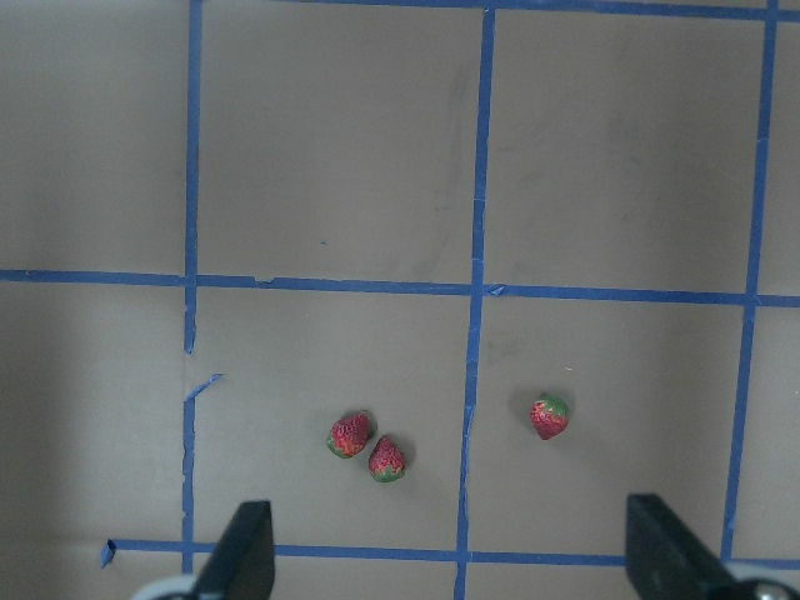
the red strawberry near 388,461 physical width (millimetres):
29
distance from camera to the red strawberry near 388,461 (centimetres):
48.4
